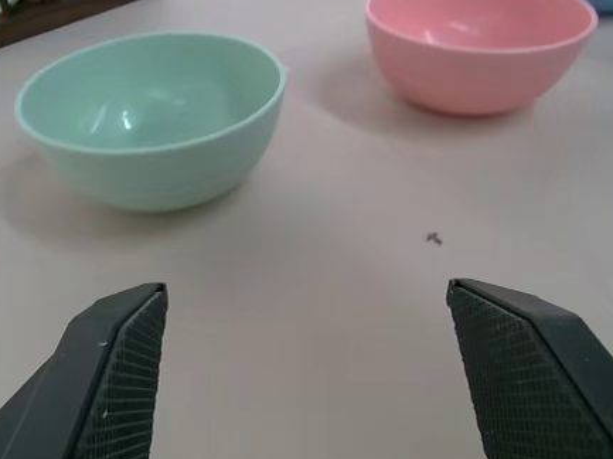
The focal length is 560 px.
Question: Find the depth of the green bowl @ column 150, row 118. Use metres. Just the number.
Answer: 0.329

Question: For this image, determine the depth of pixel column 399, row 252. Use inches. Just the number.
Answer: 10.1

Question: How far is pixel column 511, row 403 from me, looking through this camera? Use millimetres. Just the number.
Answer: 81

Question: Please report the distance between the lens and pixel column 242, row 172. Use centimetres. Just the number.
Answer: 26.8

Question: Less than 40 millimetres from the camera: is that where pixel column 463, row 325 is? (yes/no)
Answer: No

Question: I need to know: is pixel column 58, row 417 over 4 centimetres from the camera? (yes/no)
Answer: Yes

